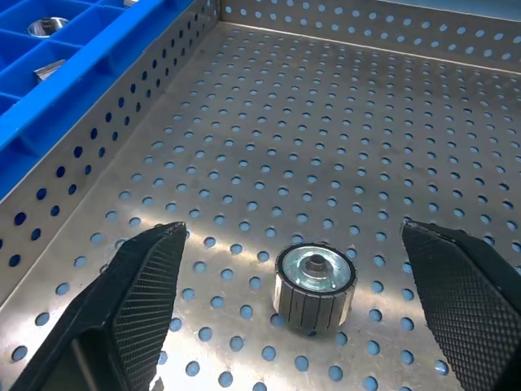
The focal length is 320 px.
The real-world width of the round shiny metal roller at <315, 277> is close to 44 millimetres.
